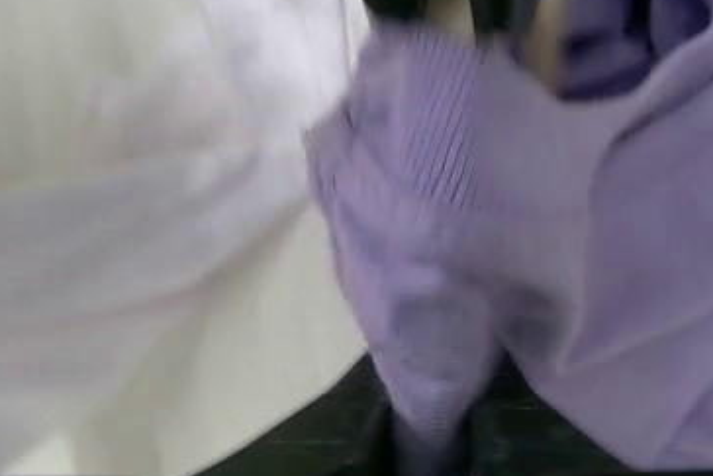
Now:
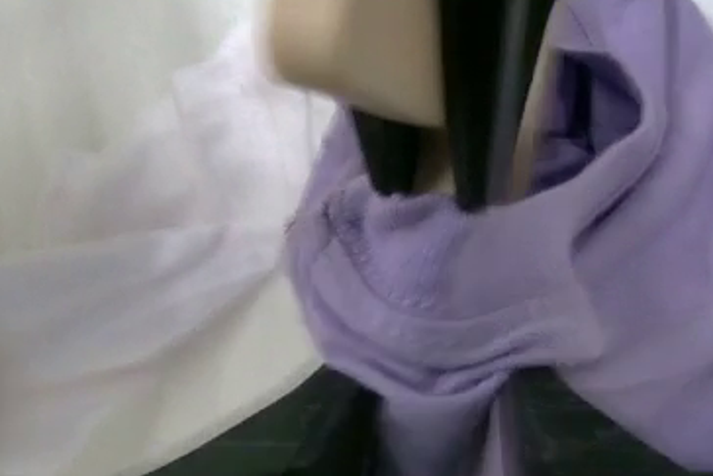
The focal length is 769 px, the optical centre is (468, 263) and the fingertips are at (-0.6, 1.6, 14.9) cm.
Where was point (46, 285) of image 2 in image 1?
[77, 209]
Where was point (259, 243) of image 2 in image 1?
[293, 165]
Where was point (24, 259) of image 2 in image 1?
[54, 182]
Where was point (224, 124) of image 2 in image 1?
[255, 37]
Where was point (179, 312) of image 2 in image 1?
[213, 237]
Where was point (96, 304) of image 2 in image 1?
[130, 229]
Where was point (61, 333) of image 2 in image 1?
[95, 260]
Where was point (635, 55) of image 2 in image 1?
out of view
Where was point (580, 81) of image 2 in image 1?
out of view
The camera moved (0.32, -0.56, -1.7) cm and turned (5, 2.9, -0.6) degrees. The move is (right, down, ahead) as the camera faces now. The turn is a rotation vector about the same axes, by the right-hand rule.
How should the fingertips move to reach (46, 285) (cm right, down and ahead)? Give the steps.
Match in image 1: (77, 209)
Lens distortion: small
With the camera's turn undone = (77, 209) rotated by (-5, -2.9, 0.6) degrees = (28, 271)
Shift in x = 28 − 46 = -18 px
Pixels from centre = 28 − 468 = -440 px
Depth = (focal length × move right − pixels from centre × move ahead) / shift = (769 × 0.32 − (-440) × (-1.7)) / (-18) = (246.08 − 748) / (-18) = -501.92 / (-18) = 27.9 cm
Right of the camera ≈ -15.5 cm
Down from the camera ≈ 0.8 cm
Offset = (right, down, depth) − fingertips = (-15.5, 0.8, 27.9) − (-0.6, 1.6, 14.9) = (-14.9, -0.8, 13.0) cm
If I closed now, would that point be between the fingertips? no
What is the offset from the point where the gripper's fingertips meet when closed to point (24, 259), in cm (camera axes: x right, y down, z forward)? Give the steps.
Match in image 1: (54, 182)
Lens distortion: small
With the camera's turn undone = (54, 182) rotated by (-5, -2.9, 0.6) degrees = (5, 243)
Shift in x = 5 − 24 = -19 px
Pixels from centre = 5 − 468 = -463 px
Depth = (focal length × move right − pixels from centre × move ahead) / shift = (769 × 0.32 − (-463) × (-1.7)) / (-19) = (246.08 − 787.1) / (-19) = -541.02 / (-19) = 28.5 cm
Right of the camera ≈ -16.6 cm
Down from the camera ≈ -0.2 cm
Offset = (right, down, depth) − fingertips = (-16.6, -0.2, 28.5) − (-0.6, 1.6, 14.9) = (-16.0, -1.8, 13.6) cm
If I closed now, would that point be between the fingertips? no
